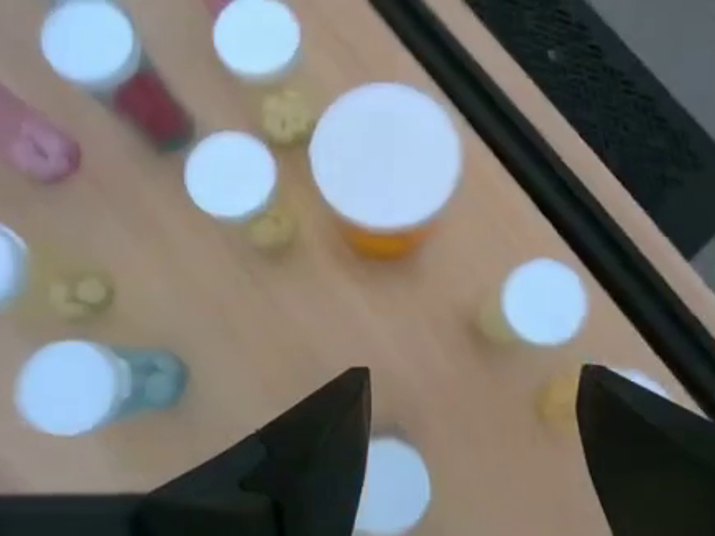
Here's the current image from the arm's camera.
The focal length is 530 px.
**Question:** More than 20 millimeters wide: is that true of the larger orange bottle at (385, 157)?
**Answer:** Yep.

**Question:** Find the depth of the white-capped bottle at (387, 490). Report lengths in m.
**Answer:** 0.150 meters.

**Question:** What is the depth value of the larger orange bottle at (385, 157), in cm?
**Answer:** 15.8 centimeters.

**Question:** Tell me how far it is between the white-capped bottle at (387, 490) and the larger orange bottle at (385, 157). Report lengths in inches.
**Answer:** 3.8 inches.

